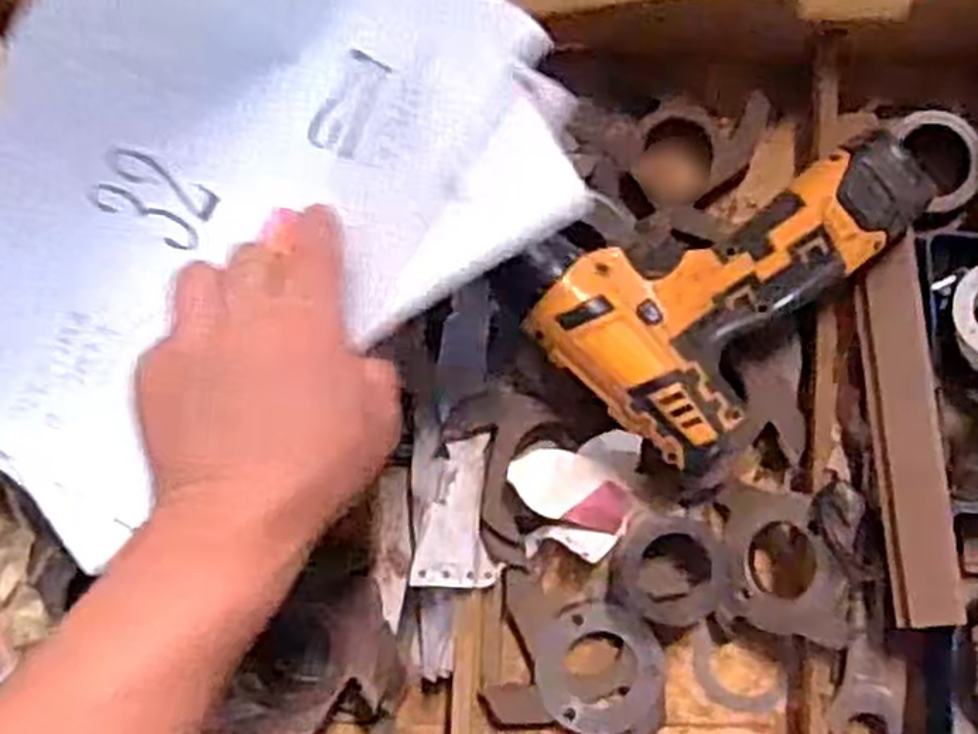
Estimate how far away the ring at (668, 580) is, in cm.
54.1
